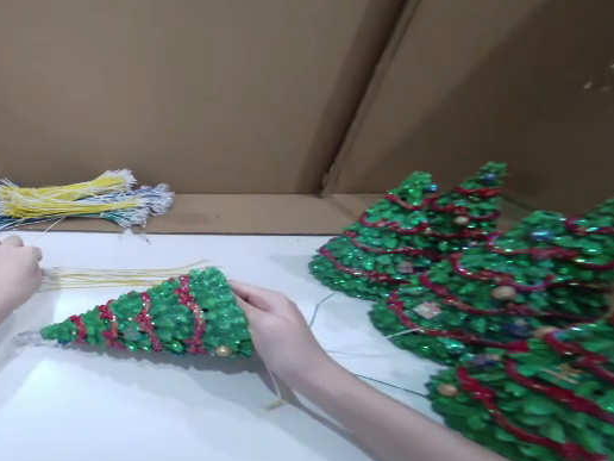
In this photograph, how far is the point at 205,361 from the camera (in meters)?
0.342

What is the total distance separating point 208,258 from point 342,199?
35.4 cm

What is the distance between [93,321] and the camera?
286 mm

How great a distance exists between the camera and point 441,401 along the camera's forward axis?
1.224 feet

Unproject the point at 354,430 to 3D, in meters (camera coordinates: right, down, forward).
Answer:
(0.026, 0.169, 0.300)

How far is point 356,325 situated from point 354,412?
158 millimetres

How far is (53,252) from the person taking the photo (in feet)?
1.356

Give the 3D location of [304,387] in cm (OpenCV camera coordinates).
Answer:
(-0.1, 14.0, 29.8)

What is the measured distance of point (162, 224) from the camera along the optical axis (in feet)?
1.843

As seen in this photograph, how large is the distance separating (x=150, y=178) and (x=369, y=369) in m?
0.467

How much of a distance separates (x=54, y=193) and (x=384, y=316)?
454 mm

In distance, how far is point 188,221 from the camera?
0.591m

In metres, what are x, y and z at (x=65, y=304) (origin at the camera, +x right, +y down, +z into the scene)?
(-0.223, 0.108, 0.342)

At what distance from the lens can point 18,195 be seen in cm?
43.7

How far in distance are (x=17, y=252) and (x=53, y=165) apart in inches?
14.24

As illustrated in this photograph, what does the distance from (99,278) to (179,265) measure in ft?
0.345

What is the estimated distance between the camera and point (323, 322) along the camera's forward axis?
1.436ft

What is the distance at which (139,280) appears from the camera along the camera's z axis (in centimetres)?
41.8
